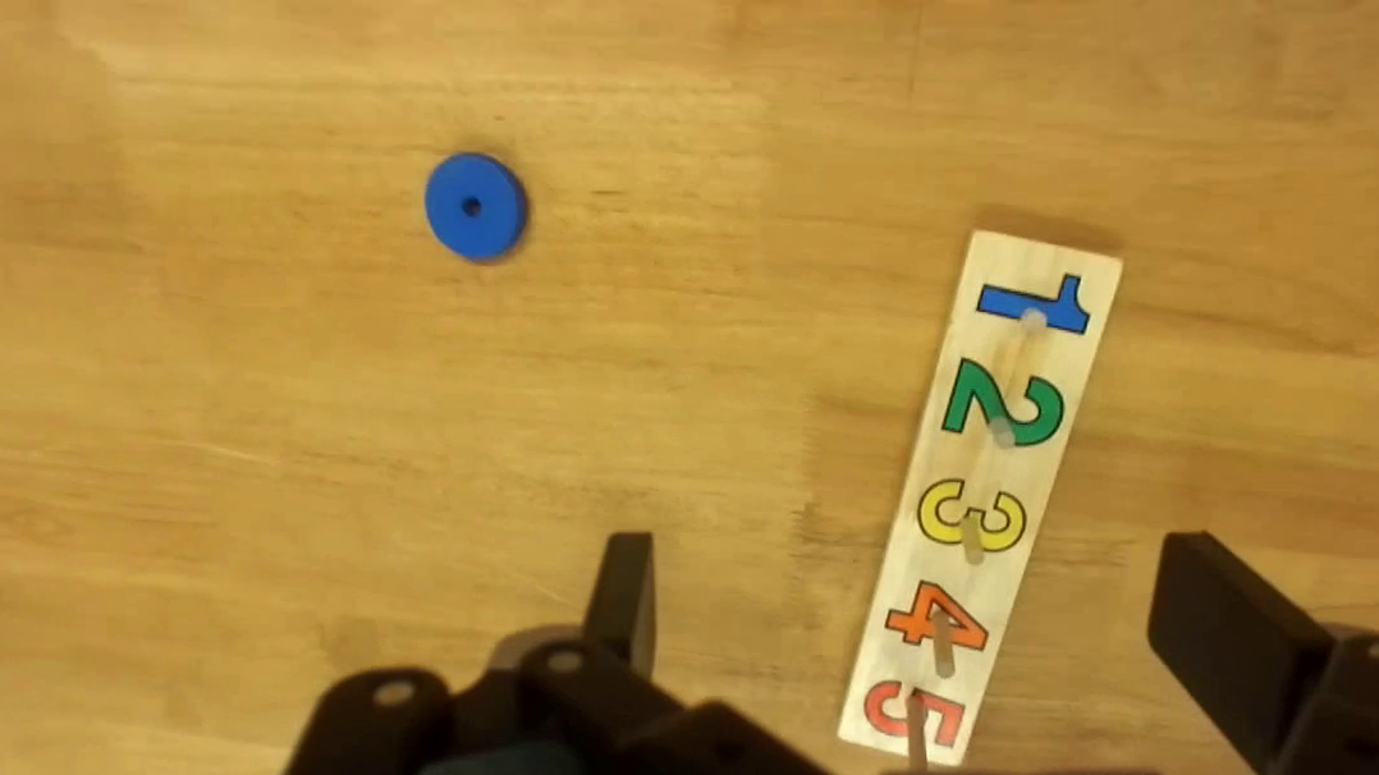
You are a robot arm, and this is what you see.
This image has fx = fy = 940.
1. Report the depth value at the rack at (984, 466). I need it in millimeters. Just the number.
363
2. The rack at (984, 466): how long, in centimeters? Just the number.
22.0
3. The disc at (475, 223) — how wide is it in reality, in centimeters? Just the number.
4.1
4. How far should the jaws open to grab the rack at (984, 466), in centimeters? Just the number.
5.5
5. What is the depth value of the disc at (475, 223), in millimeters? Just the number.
361
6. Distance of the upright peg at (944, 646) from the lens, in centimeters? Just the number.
38.8
